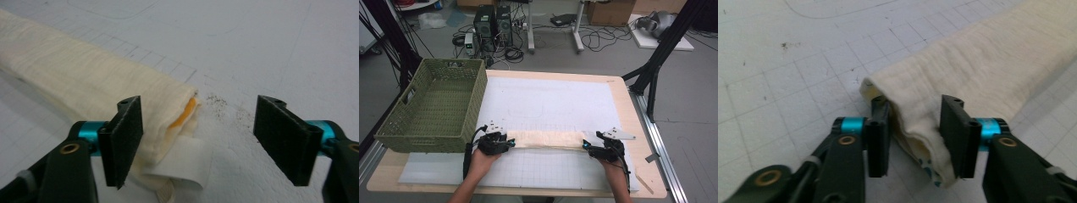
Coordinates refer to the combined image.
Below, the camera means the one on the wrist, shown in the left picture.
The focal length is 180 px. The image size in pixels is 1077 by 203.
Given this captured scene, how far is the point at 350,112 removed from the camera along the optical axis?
0.479ft

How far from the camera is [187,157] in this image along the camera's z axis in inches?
5.01

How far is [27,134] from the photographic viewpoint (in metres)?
0.144

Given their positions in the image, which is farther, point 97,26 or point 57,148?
point 97,26

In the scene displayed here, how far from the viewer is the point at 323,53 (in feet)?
0.634

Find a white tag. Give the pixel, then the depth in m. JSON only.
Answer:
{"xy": [182, 162], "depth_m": 0.125}

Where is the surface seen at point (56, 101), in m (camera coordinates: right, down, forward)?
(-0.107, 0.000, 0.159)

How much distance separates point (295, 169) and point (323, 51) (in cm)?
18.5

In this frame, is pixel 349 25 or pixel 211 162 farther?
pixel 349 25

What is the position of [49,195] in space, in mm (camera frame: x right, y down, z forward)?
(-32, 23, 45)

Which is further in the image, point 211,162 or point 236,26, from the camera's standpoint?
point 236,26

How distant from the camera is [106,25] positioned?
0.806 feet

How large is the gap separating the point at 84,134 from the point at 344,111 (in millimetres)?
186

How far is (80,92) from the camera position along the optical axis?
0.159 m

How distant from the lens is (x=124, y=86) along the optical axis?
157 mm

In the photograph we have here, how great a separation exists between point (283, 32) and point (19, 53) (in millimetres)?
300

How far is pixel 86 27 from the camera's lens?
245mm

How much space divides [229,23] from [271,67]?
91mm
